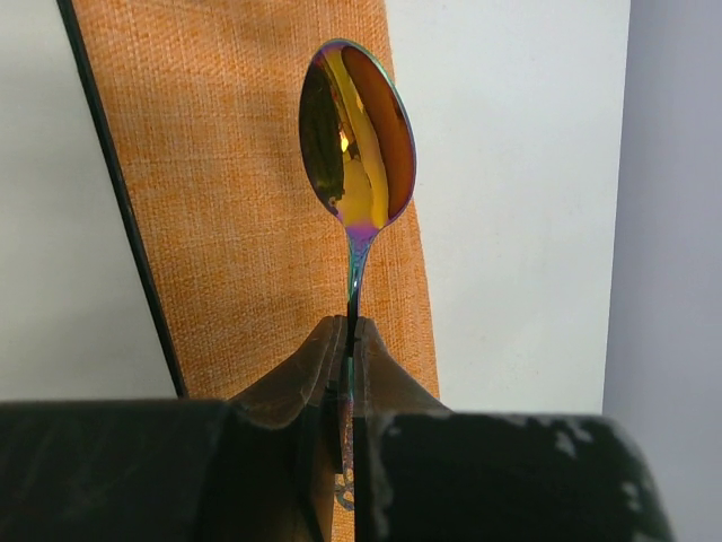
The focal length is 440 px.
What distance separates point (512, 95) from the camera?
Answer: ~27.3 cm.
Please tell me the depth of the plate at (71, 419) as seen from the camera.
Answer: There isn't a plate in this view.
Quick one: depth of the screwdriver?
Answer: No screwdriver in view, so I can't say.
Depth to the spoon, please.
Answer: ~11.3 cm.
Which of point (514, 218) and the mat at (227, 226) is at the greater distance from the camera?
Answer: Point (514, 218).
